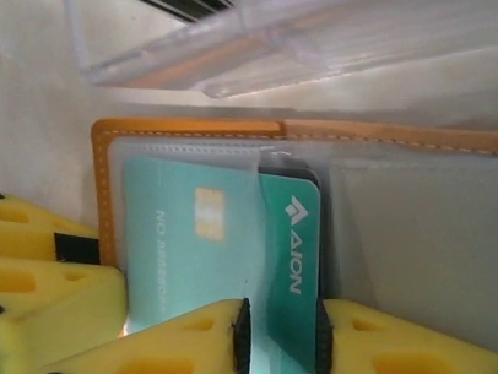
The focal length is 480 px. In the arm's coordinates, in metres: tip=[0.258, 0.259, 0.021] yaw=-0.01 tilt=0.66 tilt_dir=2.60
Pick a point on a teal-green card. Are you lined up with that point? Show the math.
Teal-green card: pixel (214, 233)
Where the gripper would land, going straight down: (290, 318)
Gap right in the picture ≈ -0.020 m
Gap up in the picture ≈ 0.014 m
Picture right, in the arm's axes = (cos(yaw), sin(yaw)) = (cos(-0.01), sin(-0.01)) = (1.000, -0.010)
Picture up, in the arm's axes = (-sin(yaw), cos(yaw)) = (0.010, 1.000)
Move = gap right · picture right + gap up · picture up = -0.020 · (1.000, -0.010) + 0.014 · (0.010, 1.000) = (-0.020, 0.014) m
New position = tip + move = (0.258, 0.259) + (-0.020, 0.014) = (0.238, 0.273) m
Distance to move = √((-0.020)² + 0.014²) = 0.024 m
Lined up (within 0.02 m)? 0.024 ≥ 0.02, so no
